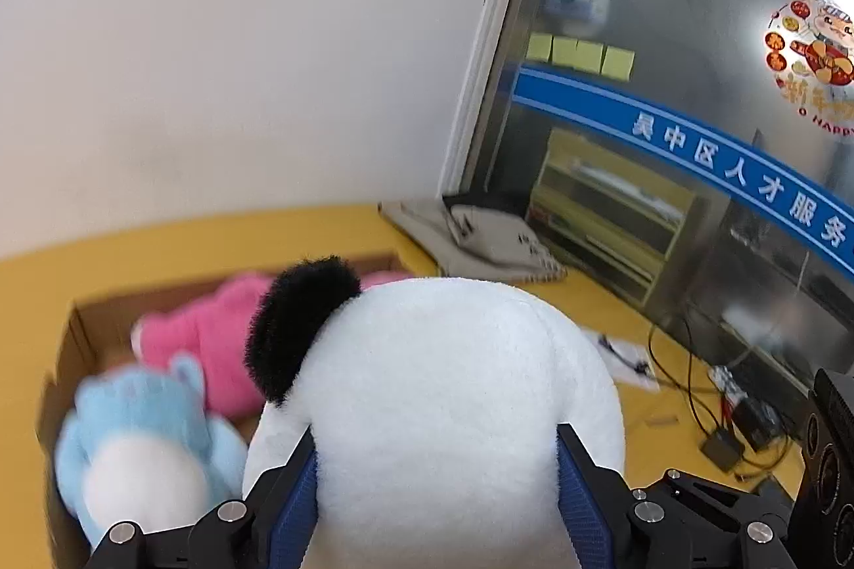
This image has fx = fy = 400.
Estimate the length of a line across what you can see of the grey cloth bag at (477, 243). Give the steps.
Real span ≈ 35.2 cm
Opposite edges: (400, 228), (555, 260)
Span in the image = √((555 - 400)² + (260 - 228)²) = 158 px
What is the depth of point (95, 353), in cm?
36.4
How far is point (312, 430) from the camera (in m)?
0.105
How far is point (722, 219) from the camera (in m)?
0.675
